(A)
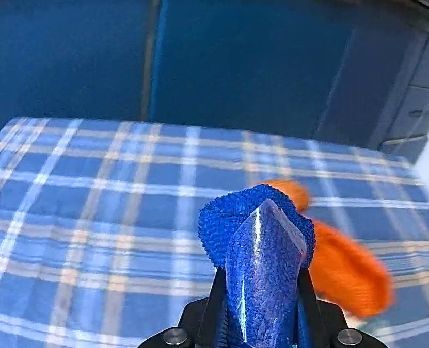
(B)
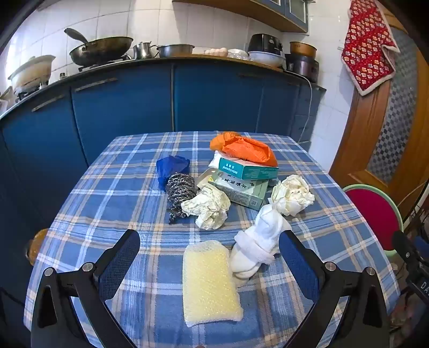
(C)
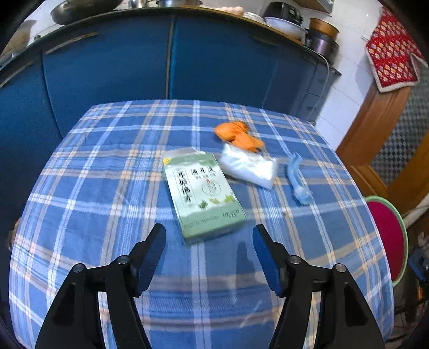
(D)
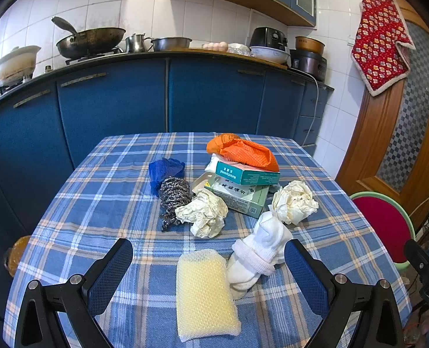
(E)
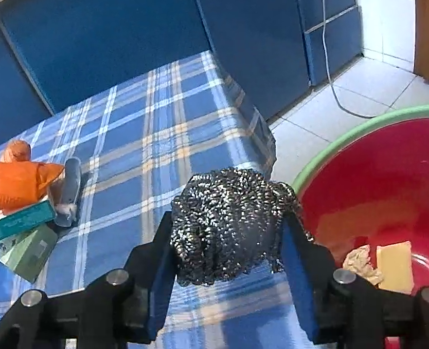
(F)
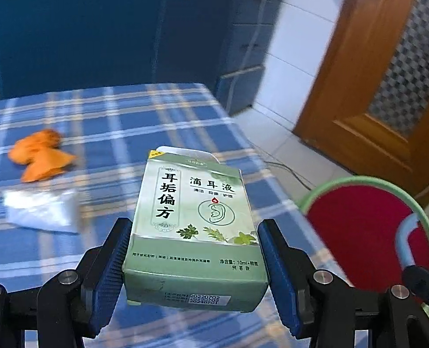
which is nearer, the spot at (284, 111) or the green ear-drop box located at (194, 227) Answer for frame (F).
green ear-drop box located at (194, 227)
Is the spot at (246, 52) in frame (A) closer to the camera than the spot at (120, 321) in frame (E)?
nope
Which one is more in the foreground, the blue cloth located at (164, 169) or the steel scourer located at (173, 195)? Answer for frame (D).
steel scourer
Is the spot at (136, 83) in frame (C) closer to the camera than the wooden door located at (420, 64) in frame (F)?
yep
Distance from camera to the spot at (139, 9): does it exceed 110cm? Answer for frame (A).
nope
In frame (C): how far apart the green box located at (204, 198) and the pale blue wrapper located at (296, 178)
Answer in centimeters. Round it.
14
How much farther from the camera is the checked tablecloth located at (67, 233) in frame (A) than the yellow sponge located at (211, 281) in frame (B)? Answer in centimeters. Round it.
12
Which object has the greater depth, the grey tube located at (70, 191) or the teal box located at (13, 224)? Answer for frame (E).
grey tube
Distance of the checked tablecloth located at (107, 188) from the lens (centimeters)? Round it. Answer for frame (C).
16
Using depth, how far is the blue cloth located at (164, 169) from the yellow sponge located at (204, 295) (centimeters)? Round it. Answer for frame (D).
18
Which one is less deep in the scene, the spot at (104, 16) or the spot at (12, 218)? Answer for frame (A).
spot at (12, 218)
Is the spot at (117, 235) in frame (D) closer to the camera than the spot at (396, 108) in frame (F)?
yep
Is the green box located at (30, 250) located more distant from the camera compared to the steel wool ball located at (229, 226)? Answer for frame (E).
yep
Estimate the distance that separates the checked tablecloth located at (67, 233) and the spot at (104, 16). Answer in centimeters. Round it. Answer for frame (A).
35
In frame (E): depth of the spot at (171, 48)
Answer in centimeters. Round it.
74
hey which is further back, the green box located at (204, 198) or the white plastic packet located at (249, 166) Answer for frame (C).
white plastic packet
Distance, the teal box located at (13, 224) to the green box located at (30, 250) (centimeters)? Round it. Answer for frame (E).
3
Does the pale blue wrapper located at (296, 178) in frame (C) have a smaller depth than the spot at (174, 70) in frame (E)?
yep
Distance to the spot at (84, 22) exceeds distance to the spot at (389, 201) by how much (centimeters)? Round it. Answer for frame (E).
24
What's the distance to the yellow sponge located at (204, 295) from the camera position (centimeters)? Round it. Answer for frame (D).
12
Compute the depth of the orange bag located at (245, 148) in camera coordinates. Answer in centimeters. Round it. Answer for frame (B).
24
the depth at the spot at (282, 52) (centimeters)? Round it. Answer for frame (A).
62
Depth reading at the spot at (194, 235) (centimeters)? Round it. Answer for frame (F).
11
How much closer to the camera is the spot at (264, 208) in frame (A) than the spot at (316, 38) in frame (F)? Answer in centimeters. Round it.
101
